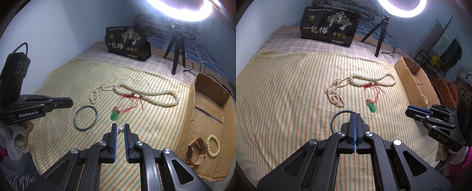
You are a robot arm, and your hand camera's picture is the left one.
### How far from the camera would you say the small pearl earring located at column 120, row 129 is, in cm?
12.6 cm

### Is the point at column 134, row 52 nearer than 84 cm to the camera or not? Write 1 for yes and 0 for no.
1

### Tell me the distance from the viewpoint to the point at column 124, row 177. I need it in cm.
12.7 cm

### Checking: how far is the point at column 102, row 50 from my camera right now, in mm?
471 mm

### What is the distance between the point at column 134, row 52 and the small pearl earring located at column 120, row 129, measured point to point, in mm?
332 mm

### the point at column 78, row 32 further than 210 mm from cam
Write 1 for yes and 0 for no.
1

